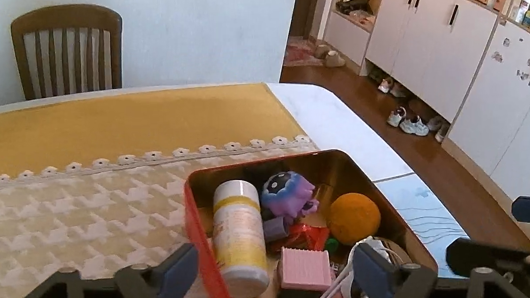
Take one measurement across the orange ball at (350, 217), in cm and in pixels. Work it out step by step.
True size: about 5.2 cm
Opposite edges: (329, 228), (377, 205)
Size in the image = sqrt((377 - 329)^2 + (228 - 205)^2) = 53 px
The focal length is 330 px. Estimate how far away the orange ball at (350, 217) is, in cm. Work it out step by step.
Distance from the camera = focal length * true size / size in the image = 330 * 5.2 / 53 = 32.4 cm
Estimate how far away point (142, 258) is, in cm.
28.8
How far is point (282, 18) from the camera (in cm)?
123.5
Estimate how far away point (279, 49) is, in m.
1.326
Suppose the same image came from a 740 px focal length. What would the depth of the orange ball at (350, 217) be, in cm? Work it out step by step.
Distance from the camera = focal length * true size / size in the image = 740 * 5.2 / 53 = 72.6 cm
